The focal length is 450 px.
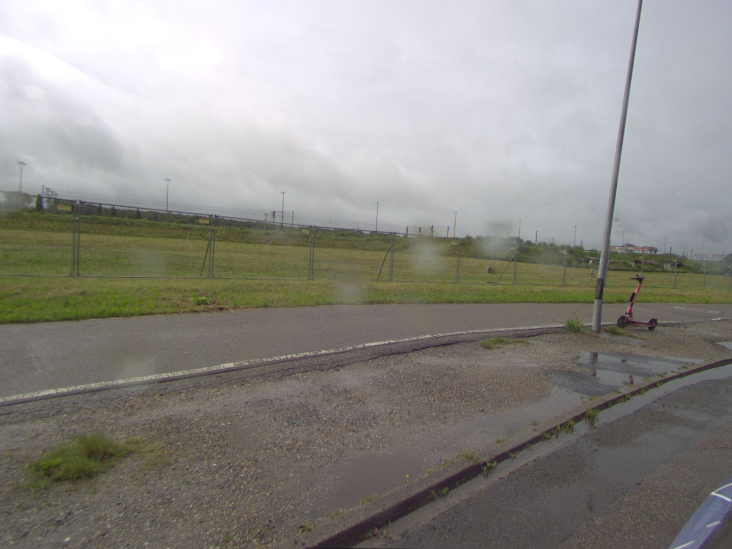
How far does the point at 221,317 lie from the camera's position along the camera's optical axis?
7.31 meters

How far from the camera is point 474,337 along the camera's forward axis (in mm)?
7714

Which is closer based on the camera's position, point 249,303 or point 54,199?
point 249,303

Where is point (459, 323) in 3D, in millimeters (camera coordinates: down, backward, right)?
(900, -8677, 1775)

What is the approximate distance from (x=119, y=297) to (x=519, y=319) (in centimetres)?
798

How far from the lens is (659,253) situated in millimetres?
26874

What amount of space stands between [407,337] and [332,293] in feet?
13.0

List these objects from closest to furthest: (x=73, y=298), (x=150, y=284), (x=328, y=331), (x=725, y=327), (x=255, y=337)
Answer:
(x=255, y=337)
(x=328, y=331)
(x=73, y=298)
(x=150, y=284)
(x=725, y=327)

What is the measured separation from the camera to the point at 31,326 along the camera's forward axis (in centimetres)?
575

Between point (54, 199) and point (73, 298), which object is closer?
point (73, 298)

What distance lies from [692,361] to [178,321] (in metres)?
8.15

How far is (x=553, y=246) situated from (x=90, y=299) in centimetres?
2043

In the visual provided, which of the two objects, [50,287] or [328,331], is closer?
[328,331]

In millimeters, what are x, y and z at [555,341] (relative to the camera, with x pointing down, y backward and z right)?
(1159, -8155, 3377)

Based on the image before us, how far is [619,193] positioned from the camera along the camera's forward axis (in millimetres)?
9814

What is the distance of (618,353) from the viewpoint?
769 cm

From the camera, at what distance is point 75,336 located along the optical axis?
5448mm

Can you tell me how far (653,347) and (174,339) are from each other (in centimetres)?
824

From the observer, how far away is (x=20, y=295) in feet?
25.2

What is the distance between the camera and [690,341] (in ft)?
30.3

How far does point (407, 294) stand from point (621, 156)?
5.74m

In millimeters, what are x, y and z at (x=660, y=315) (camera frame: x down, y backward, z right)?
(1098, -12811, 8251)

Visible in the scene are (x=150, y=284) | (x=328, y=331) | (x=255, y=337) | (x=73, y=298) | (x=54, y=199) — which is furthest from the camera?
(x=54, y=199)
